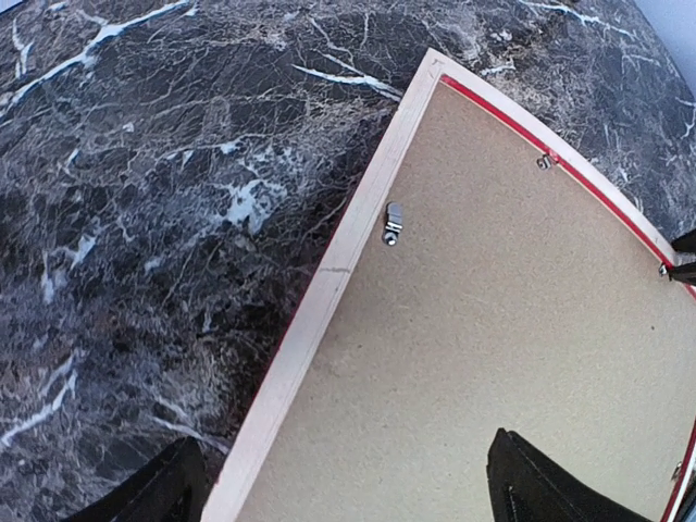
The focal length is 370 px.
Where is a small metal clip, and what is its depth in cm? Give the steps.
Location: (395, 218)
Edge pixels: (390, 245), (396, 203)
Size in the image = sqrt((396 - 390)^2 + (245 - 203)^2) = 42 px
Actual size: about 2.4 cm
Distance from the camera = focal length * actual size / size in the image = 370 * 2.4 / 42 = 21.1 cm
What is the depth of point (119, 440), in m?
0.15
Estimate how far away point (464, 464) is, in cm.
18.9
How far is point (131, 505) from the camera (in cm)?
5.6
